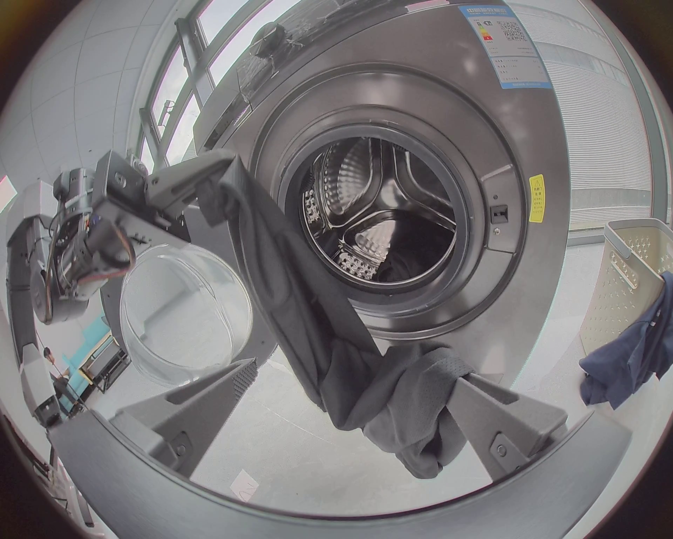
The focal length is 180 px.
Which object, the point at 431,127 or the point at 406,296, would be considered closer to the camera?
the point at 431,127

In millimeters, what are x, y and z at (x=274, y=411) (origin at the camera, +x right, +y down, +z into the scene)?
(-220, 502, 518)

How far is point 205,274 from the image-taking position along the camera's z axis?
285mm

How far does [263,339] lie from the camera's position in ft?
1.28

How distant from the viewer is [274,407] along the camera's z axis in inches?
20.97

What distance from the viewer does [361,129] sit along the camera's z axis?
186 mm

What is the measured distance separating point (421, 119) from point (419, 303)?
0.868 feet

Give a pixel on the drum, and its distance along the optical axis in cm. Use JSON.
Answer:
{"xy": [414, 259], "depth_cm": 44.7}

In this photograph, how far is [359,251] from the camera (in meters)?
0.64

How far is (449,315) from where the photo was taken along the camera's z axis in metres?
0.27

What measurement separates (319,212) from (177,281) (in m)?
0.47

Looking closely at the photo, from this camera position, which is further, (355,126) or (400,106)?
(355,126)

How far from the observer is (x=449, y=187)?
0.18 metres

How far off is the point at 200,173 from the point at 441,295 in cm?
32.5

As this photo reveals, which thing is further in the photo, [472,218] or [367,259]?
[367,259]

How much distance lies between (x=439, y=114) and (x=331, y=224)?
0.51 meters

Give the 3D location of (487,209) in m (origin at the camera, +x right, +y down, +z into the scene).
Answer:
(0.178, -0.070, 0.172)

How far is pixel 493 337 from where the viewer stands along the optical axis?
0.25m
